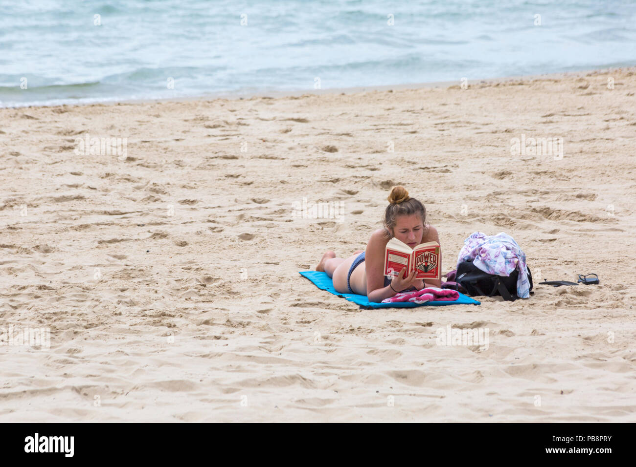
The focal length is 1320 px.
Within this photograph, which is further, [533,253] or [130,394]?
[533,253]

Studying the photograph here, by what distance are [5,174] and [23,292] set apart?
5.15 metres

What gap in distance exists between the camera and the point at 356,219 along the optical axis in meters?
12.0

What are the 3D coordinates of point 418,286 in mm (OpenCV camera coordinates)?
(656, 352, 8641)

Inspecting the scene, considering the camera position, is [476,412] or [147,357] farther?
[147,357]

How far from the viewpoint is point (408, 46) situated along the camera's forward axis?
3167 centimetres

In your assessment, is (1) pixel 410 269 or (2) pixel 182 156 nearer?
(1) pixel 410 269

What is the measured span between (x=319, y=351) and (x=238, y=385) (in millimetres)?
979

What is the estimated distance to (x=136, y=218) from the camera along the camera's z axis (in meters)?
12.0

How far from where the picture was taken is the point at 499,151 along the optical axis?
1487cm

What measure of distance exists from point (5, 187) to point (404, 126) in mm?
5814

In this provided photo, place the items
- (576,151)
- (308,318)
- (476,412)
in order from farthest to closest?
(576,151)
(308,318)
(476,412)

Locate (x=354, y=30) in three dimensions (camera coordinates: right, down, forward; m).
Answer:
(0.99, -5.47, 35.34)

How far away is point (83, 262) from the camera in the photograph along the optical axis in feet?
32.7

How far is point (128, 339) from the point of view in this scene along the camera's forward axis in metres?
7.32

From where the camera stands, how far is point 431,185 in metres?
13.3

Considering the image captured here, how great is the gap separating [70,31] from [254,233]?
24798 mm

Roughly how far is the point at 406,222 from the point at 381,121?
9.35 metres

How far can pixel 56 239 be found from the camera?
10937 mm

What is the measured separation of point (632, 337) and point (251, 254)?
14.0 ft

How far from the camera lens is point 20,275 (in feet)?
30.8

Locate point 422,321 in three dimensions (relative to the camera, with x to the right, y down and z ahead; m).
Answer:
(0.62, 0.52, 7.77)

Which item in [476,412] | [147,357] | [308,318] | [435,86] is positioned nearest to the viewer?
[476,412]
